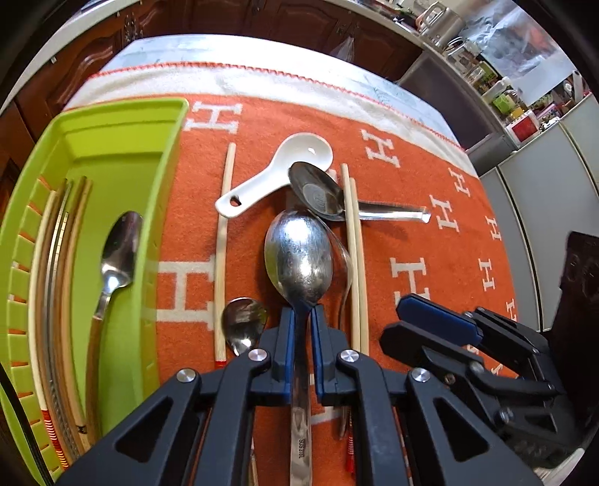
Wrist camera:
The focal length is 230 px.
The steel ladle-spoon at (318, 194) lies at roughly 0.15m from the camera.
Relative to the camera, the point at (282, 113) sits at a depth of 0.19m.
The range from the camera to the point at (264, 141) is 0.17m.
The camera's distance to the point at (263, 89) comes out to 0.20m.
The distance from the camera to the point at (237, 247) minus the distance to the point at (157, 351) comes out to 0.04m.
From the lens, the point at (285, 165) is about 0.16m away.
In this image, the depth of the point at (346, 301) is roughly 0.15m.
